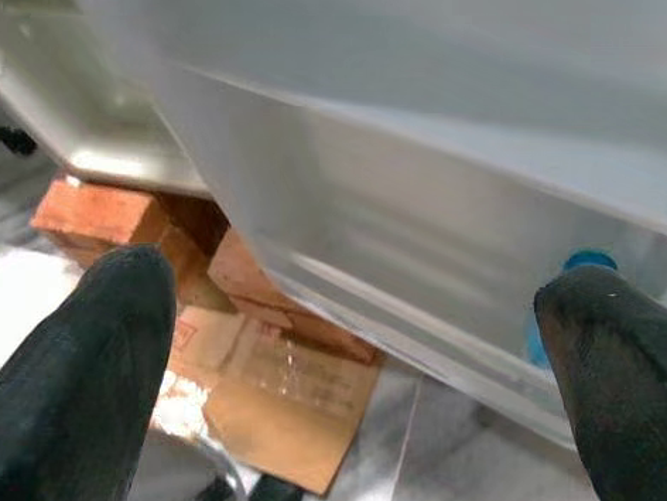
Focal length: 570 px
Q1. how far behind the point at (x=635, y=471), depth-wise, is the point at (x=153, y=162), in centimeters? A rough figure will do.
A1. The point at (x=153, y=162) is 75 centimeters farther back.

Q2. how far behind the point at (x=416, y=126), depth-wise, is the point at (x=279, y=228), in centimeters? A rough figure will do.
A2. The point at (x=279, y=228) is 30 centimeters farther back.

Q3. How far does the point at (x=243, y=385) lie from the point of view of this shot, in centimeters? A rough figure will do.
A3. 87 centimeters.

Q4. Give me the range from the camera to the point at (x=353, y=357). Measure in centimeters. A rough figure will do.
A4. The camera is 85 centimeters from the point at (x=353, y=357).

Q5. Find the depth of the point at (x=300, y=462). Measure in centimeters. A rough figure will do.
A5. The camera is 77 centimeters from the point at (x=300, y=462).

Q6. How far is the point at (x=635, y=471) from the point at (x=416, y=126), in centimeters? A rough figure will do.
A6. approx 20 centimeters

